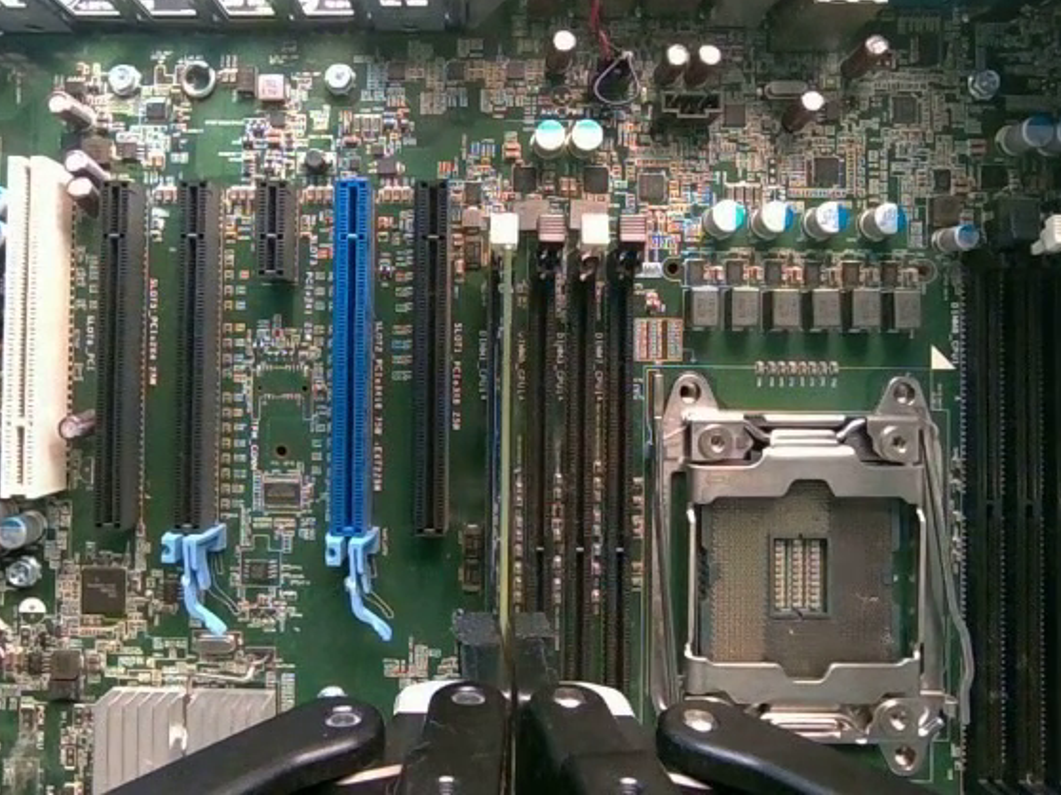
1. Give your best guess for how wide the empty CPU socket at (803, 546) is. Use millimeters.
45
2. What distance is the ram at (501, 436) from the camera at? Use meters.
0.194
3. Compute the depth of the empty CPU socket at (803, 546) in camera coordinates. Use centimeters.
19.3
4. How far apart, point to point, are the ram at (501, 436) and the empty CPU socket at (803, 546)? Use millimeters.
84
